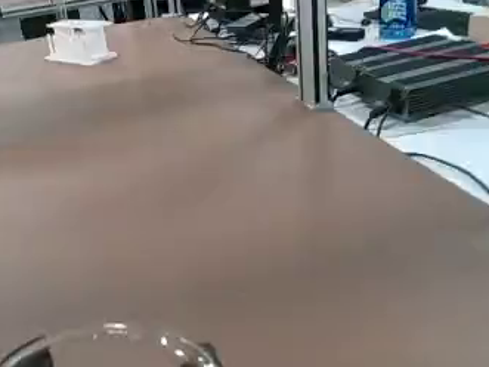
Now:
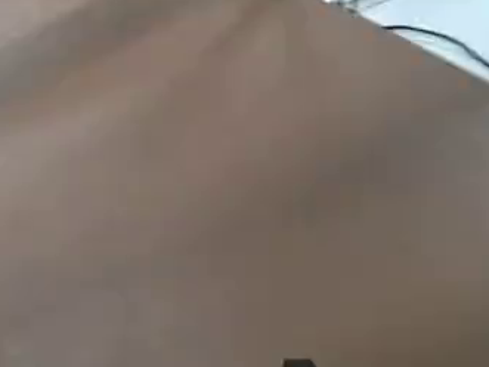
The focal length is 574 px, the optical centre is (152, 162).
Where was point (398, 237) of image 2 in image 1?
[408, 314]
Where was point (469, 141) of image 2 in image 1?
[479, 251]
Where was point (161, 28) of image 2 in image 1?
[196, 115]
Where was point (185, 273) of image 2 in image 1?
[196, 309]
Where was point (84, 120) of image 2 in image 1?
[111, 171]
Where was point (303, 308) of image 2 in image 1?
[311, 357]
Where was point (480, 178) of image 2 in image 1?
out of view
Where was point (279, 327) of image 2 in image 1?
out of view
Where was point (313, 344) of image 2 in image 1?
out of view
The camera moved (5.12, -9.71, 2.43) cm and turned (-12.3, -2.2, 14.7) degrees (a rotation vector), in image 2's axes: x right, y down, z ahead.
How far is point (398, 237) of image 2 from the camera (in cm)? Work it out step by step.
Same point in image 1: (408, 314)
Lens distortion: small
With the camera's turn undone = (408, 314) rotated by (12.3, 2.2, -14.7) degrees = (444, 119)
Shift in y = 119 − 237 = -118 px
Pixels from centre = 119 − 162 = -43 px
Depth = (focal length × move down − pixels from centre × move ahead) ÷ shift = (574 × (-9.71) − (-43) × 2.43) ÷ (-118) = (-5573.54 − (-104.49)) ÷ (-118) = -5469.05 ÷ (-118) = 46.3 cm
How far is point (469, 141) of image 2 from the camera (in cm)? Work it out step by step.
Same point in image 1: (479, 251)
Lens distortion: small
With the camera's turn undone = (479, 251) rotated by (12.3, 2.2, -14.7) degrees = (507, 38)
Shift in y = 38 − 141 = -103 px
Pixels from centre = 38 − 162 = -124 px
Depth = (focal length × move down − pixels from centre × move ahead) ÷ shift = (574 × (-9.71) − (-124) × 2.43) ÷ (-103) = (-5573.54 − (-301.32)) ÷ (-103) = -5272.22 ÷ (-103) = 51.2 cm
